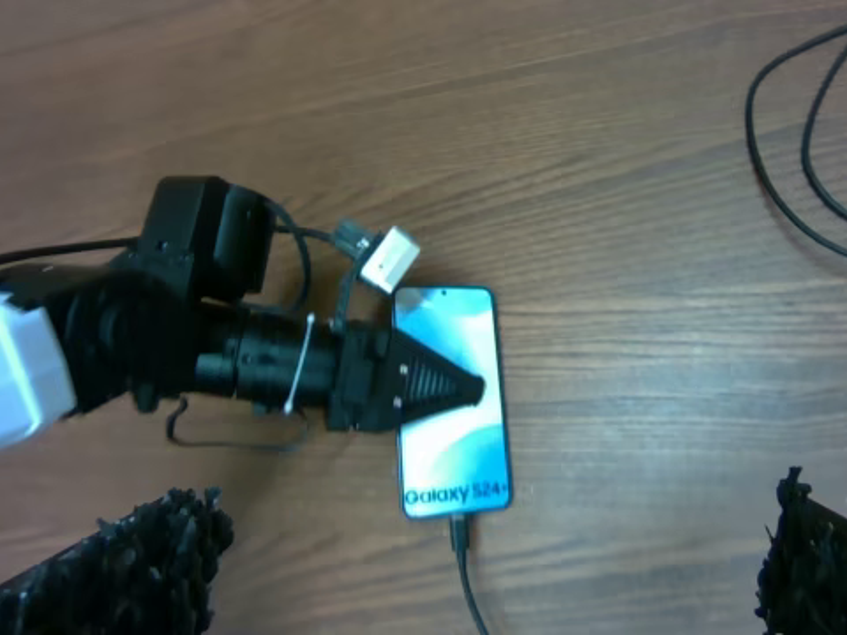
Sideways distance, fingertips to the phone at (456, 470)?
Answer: Around 31 mm left.
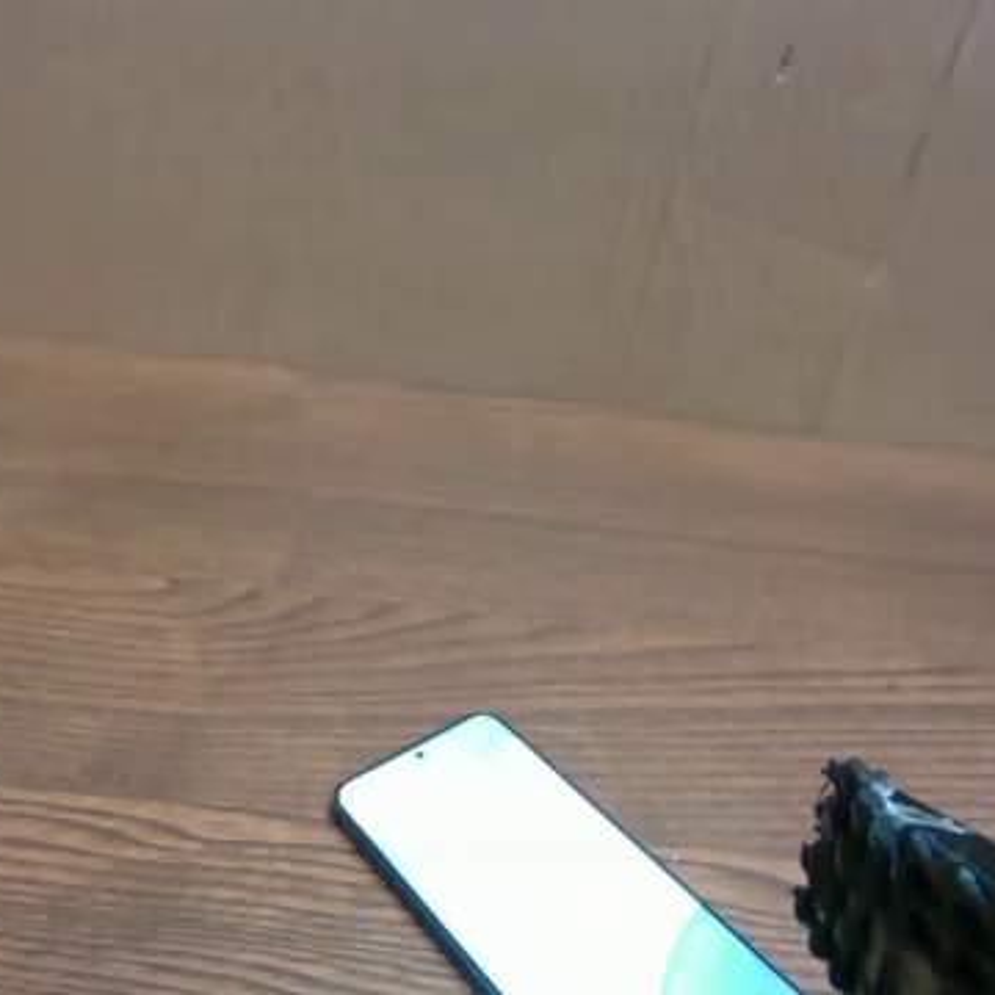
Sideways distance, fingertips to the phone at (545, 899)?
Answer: Around 44 mm right.
